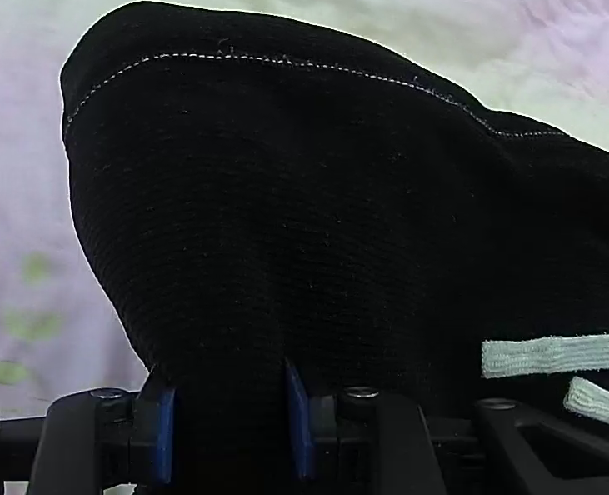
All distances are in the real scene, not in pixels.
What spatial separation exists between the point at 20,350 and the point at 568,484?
0.952 ft

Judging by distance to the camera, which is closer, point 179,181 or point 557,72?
point 179,181

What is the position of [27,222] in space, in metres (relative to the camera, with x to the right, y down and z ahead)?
(-0.162, -0.014, 0.336)

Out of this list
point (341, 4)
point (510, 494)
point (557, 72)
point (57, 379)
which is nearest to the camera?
point (510, 494)

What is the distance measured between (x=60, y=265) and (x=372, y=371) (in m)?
0.246

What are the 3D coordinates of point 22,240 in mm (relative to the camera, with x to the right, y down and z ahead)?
(-162, -3, 328)

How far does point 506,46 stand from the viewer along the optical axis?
73.4 cm

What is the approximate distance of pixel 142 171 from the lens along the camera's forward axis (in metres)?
0.132

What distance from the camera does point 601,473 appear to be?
78 mm

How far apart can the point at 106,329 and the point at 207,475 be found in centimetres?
22.1

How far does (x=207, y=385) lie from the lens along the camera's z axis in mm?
124

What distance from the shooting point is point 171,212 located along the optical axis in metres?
0.131

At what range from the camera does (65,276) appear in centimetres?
33.1

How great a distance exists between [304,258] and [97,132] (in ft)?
0.186

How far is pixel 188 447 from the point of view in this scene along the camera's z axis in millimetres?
123

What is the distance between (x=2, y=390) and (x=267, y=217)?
0.216 meters

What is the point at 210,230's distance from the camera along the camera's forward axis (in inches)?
5.21

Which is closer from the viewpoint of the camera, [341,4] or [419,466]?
[419,466]

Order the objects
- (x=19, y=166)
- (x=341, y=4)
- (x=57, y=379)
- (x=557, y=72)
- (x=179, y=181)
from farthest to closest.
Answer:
1. (x=557, y=72)
2. (x=341, y=4)
3. (x=19, y=166)
4. (x=57, y=379)
5. (x=179, y=181)

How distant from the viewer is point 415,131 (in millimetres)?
175

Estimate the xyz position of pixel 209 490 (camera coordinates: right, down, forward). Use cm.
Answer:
(-2.0, 5.3, 12.5)

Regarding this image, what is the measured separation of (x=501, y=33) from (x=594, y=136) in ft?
0.667
